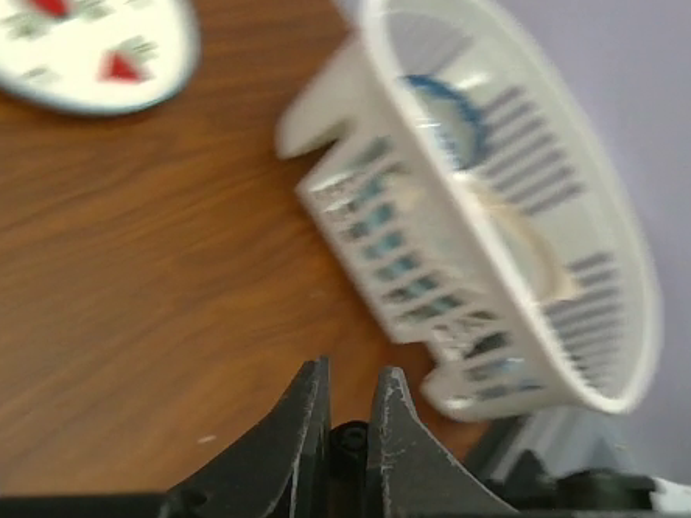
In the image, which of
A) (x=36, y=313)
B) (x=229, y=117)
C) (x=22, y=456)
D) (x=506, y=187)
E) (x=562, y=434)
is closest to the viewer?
(x=22, y=456)

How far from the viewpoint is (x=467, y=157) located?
2.000 feet

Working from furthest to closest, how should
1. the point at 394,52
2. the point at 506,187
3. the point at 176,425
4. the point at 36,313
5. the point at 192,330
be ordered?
the point at 506,187, the point at 394,52, the point at 192,330, the point at 176,425, the point at 36,313

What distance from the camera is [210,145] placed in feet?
1.671

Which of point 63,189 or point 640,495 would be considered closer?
point 63,189

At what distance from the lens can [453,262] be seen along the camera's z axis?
1.561 ft

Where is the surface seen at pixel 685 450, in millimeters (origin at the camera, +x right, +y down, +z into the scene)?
(426, 240, 721)

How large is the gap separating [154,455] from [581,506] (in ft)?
1.038

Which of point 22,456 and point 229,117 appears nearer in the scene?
point 22,456

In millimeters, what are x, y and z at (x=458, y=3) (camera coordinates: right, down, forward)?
(109, -245, 584)

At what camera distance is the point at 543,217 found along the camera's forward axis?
0.706m

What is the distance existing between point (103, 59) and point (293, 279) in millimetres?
217

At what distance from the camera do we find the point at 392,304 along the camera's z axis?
53.0cm

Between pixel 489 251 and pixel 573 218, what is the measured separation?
309 mm

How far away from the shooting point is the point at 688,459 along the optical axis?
0.721 m

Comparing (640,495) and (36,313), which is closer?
(36,313)

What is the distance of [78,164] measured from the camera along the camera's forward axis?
0.426 m

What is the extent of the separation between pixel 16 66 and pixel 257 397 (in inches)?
10.78

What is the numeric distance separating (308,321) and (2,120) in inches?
10.05

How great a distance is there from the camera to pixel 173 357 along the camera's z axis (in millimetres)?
414

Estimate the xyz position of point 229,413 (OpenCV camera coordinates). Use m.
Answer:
(-0.080, 0.107, 0.424)

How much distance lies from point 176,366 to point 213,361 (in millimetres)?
29

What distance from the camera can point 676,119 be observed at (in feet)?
2.018
